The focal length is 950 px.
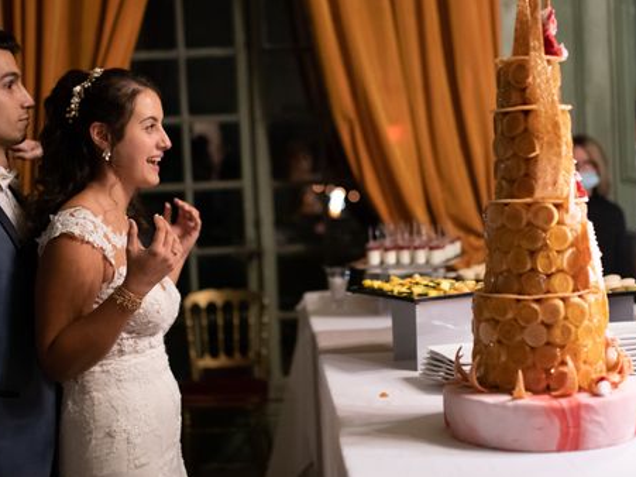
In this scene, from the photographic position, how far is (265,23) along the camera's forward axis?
198 inches

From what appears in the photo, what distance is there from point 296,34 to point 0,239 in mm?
3242

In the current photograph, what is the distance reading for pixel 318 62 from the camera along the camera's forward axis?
195 inches

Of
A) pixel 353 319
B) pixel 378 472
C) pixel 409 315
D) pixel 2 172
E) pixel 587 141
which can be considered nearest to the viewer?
pixel 378 472

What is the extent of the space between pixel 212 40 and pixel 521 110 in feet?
11.3

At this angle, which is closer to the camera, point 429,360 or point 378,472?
point 378,472

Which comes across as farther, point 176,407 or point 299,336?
point 299,336

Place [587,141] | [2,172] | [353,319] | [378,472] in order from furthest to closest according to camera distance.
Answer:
[587,141], [353,319], [2,172], [378,472]

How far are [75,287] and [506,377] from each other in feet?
2.92

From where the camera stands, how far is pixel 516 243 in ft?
5.99

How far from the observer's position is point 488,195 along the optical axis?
476 centimetres

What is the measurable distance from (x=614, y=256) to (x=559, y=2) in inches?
52.5

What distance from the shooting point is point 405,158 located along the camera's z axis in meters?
4.75

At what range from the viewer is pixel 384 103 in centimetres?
474

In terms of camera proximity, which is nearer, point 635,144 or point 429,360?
point 429,360

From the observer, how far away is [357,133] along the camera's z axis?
4743mm

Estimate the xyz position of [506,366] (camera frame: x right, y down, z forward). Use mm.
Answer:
(359, 243, 1801)

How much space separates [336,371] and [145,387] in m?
0.61

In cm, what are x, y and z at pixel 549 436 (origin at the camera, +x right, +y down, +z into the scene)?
(42, 36, 171)

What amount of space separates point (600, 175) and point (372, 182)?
43.8 inches

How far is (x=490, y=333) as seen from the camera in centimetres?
184

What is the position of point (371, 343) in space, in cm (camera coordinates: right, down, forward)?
(16, 32, 291)

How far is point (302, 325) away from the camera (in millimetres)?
3863
